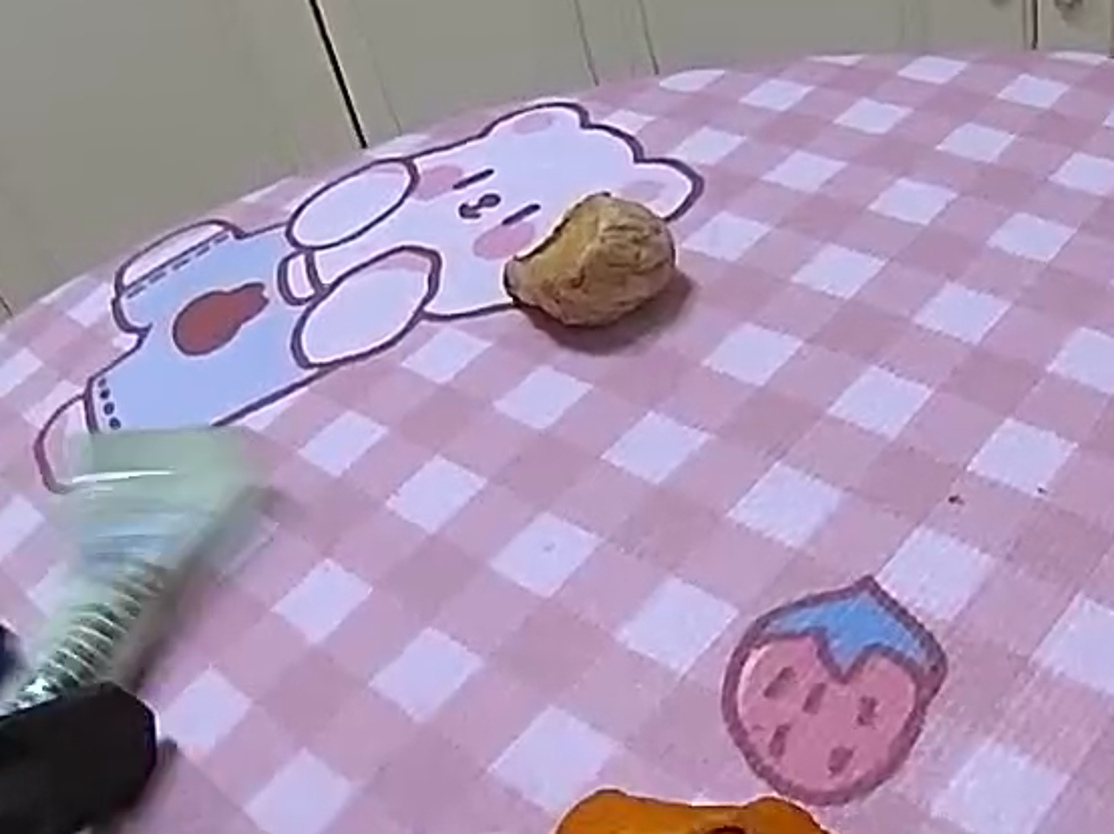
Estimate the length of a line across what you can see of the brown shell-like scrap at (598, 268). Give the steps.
True size ≈ 2.6 cm
Endpoints: (538, 320), (659, 217)
Size in pixels = √((659 − 538)² + (320 − 217)²) = 159 px
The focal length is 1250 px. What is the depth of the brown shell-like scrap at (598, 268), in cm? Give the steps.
Distance = focal length × true size ÷ size in pixels = 1250 × 2.6 ÷ 159 = 20.4 cm
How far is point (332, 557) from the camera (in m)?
0.180
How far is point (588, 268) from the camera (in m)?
0.197
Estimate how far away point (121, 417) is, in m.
0.213
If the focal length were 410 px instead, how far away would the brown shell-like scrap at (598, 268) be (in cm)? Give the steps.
Distance = focal length × true size ÷ size in pixels = 410 × 2.6 ÷ 159 = 6.7 cm
